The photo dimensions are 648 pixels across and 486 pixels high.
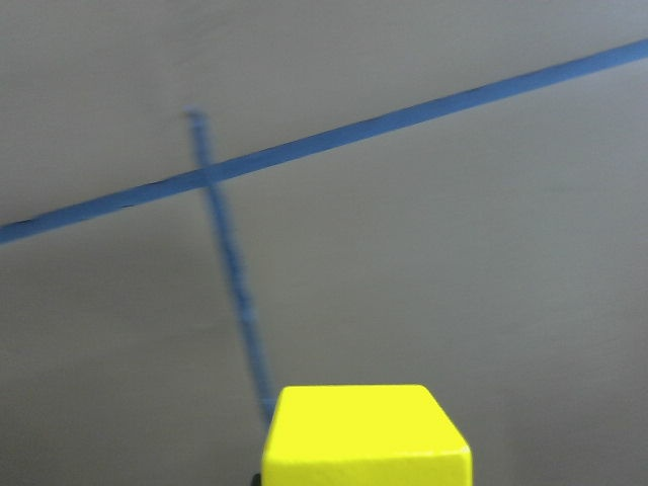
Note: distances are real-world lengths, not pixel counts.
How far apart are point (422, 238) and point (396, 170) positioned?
0.139 feet

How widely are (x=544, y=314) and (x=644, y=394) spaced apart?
8.2 centimetres

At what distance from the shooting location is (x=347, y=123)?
271 mm

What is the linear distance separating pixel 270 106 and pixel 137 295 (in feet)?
0.438

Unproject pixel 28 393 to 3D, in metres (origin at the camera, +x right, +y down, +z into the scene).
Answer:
(-0.174, 0.087, 0.276)

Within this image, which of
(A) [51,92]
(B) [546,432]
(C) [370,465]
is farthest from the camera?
(B) [546,432]

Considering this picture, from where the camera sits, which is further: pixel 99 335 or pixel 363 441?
pixel 99 335

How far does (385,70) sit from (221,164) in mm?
108

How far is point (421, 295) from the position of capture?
0.910 feet

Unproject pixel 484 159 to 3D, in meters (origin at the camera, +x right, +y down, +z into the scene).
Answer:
(0.092, -0.050, 0.272)

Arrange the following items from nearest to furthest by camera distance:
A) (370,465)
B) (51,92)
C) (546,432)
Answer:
(370,465) → (51,92) → (546,432)

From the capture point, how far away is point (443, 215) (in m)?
0.274

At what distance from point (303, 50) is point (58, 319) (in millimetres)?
210

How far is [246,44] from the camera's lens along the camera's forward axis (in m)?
0.266

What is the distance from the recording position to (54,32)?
0.263m

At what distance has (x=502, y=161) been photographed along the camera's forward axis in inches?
10.71

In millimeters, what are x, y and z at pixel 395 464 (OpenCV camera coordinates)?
(16, 48, 104)

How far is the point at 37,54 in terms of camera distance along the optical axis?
263 mm

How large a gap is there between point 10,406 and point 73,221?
117 mm

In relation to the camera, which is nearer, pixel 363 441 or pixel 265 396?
pixel 363 441

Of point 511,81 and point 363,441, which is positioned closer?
point 363,441

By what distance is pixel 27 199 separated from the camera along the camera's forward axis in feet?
0.881

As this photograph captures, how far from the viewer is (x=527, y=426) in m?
0.285
